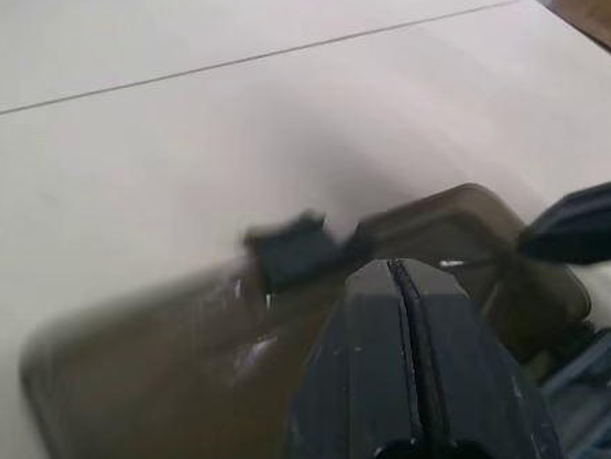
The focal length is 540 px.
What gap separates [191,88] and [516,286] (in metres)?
0.178

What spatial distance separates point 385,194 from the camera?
254 millimetres

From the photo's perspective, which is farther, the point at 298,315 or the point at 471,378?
the point at 298,315

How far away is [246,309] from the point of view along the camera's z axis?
18.7 cm

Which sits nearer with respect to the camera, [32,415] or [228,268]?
[32,415]

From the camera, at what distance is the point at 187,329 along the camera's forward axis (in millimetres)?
177

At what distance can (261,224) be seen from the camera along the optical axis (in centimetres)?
22.1

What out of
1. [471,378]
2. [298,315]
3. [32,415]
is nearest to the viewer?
[471,378]

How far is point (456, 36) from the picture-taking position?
1.320 feet

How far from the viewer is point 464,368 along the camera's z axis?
0.064m

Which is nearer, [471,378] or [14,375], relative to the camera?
[471,378]

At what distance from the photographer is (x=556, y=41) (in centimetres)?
46.4

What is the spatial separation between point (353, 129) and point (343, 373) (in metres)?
0.231

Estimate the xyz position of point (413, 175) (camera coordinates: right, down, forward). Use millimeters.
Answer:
(55, -27, 270)

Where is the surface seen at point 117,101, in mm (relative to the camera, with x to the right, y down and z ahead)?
(-83, -57, 248)

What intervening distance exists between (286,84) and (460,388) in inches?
9.95

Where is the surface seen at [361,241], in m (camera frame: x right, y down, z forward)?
(0.023, 0.005, 0.224)

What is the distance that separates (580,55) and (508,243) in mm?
304

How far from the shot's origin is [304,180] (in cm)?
24.6

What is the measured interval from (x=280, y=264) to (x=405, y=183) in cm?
9.0

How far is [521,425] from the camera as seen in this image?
5.9 centimetres

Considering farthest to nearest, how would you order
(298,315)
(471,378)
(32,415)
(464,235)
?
1. (464,235)
2. (298,315)
3. (32,415)
4. (471,378)
